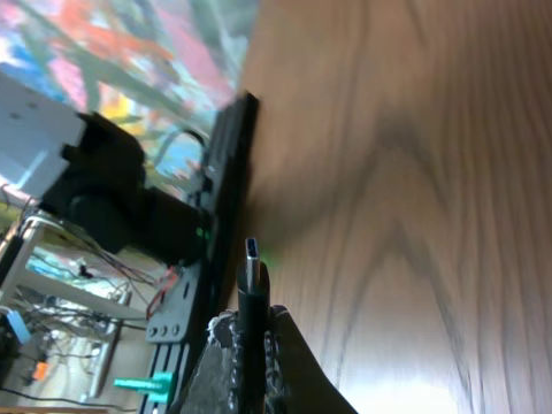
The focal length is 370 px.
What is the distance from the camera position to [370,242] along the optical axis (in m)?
0.251

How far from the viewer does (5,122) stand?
23.0 centimetres

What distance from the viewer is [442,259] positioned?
21.3 centimetres

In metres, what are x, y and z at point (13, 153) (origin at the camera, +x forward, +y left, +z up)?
(0.234, 0.176, 0.036)

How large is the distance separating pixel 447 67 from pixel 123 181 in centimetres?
25.5

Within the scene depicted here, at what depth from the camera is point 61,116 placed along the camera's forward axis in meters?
0.259

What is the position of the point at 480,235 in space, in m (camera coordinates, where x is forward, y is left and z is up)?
(0.205, -0.106, -0.015)

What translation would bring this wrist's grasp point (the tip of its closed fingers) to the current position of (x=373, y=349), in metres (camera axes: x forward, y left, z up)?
(0.121, -0.063, -0.046)

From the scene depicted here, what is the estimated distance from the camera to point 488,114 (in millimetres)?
234

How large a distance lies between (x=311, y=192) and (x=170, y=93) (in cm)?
79.1

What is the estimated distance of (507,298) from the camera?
0.600 ft

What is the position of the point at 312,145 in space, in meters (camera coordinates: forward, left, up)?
(0.344, -0.032, 0.056)

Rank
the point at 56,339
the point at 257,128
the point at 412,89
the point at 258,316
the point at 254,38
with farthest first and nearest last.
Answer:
the point at 56,339 → the point at 254,38 → the point at 257,128 → the point at 412,89 → the point at 258,316

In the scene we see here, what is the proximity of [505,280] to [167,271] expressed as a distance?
269mm

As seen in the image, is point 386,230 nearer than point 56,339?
Yes

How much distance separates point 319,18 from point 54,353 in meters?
3.296

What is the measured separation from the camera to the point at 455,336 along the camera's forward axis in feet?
0.624

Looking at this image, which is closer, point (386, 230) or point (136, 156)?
point (386, 230)

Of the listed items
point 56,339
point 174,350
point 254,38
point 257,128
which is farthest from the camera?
point 56,339

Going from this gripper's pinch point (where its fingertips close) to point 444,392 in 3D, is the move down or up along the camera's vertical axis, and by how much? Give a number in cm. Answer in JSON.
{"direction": "down", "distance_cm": 5.3}

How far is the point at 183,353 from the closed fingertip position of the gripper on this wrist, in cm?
24.3

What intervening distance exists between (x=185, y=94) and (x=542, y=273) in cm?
93.6

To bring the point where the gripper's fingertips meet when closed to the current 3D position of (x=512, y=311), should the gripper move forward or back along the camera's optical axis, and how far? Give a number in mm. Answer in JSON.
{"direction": "forward", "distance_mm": 85}

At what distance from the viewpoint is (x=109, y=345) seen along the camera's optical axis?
2.212 metres

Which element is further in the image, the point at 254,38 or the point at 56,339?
the point at 56,339

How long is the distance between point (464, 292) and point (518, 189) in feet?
0.198

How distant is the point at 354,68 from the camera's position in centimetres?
35.2
